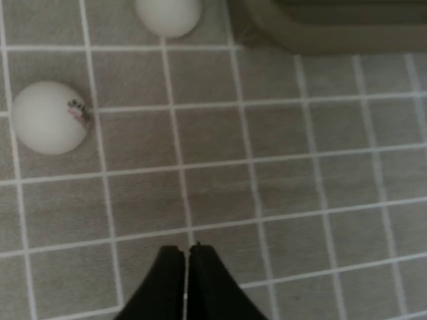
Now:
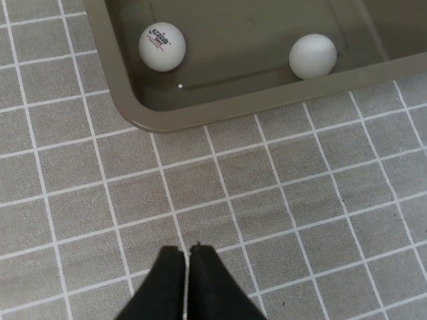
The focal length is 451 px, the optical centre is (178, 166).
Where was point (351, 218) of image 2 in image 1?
[388, 208]
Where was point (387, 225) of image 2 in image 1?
[424, 222]
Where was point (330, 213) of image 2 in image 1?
[365, 198]
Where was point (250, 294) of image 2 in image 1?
[260, 283]
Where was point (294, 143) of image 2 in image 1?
[338, 106]
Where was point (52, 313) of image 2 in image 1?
[5, 273]
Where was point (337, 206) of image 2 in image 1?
[375, 191]
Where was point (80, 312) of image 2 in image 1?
[42, 277]
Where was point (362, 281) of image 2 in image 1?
[387, 283]
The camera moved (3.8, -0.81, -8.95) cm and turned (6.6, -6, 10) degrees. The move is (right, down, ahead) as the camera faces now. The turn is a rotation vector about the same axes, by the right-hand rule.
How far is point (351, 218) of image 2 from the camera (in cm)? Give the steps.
In image 1: (388, 208)
Lens distortion: small
Without the rotation = (388, 208) rotated by (-6.6, 6, -10) degrees = (461, 221)
Disparity in x = 461 − 351 = 110 px
Pixels from centre = 461 − 178 = 283 px
Depth = (focal length × move right − pixels from centre × move ahead) / disparity = (451 × 3.8 − 283 × (-8.95)) / 110 = (1713.8 − (-2532.85)) / 110 = 4246.65 / 110 = 38.6 cm
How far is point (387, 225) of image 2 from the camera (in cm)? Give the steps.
In image 1: (424, 222)
Lens distortion: small
Without the rotation = (424, 222) rotated by (-6.6, 6, -10) degrees = (505, 229)
Disparity in x = 505 − 387 = 118 px
Pixels from centre = 505 − 178 = 327 px
Depth = (focal length × move right − pixels from centre × move ahead) / disparity = (451 × 3.8 − 327 × (-8.95)) / 118 = (1713.8 − (-2926.65)) / 118 = 4640.45 / 118 = 39.3 cm
